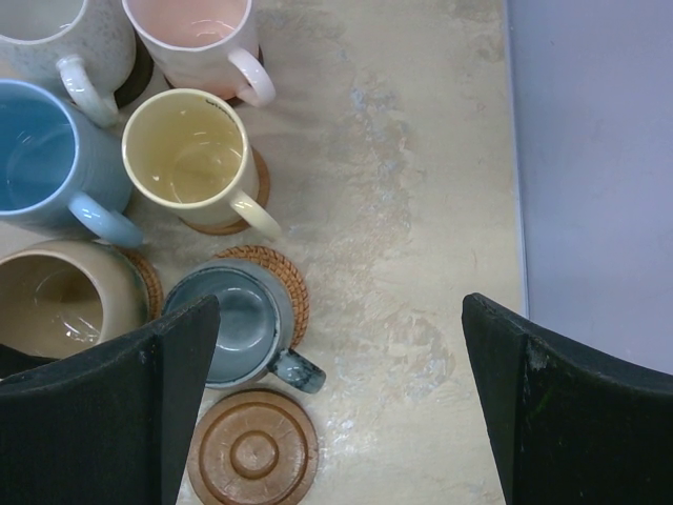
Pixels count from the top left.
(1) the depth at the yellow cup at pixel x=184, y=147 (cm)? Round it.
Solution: Close to 33 cm.
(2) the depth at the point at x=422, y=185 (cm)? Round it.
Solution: Close to 40 cm.
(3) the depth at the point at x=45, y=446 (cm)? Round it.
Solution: Close to 6 cm.
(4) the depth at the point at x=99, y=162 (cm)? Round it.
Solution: Close to 30 cm.
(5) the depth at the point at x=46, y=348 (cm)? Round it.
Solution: Close to 33 cm.
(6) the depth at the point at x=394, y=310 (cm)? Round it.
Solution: Close to 38 cm.
